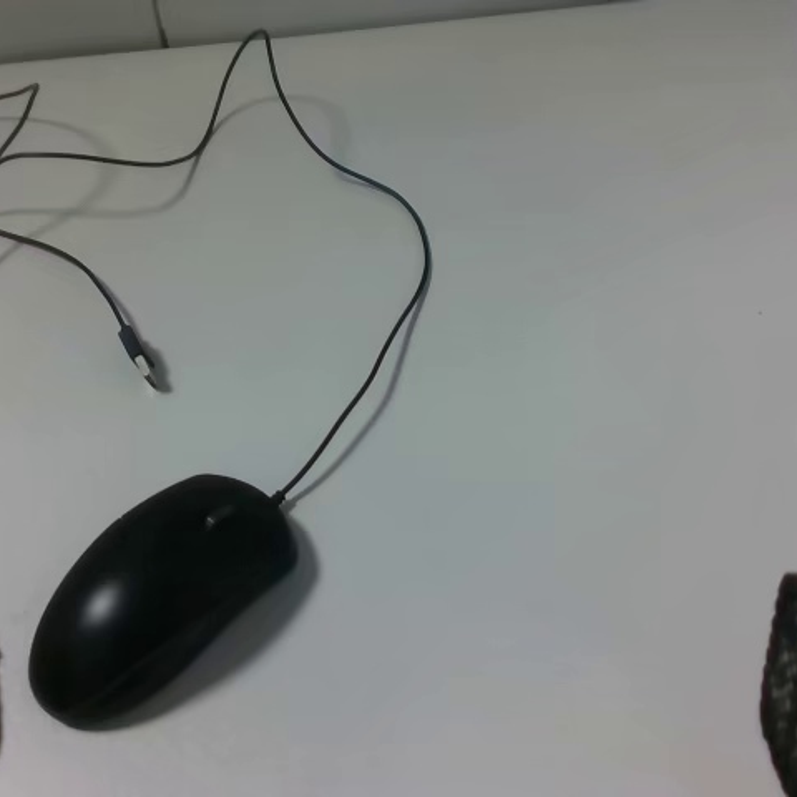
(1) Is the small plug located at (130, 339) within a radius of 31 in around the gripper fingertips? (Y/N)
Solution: Y
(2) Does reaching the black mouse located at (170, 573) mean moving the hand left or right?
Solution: left
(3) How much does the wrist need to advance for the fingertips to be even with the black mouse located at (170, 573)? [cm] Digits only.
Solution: 22.1
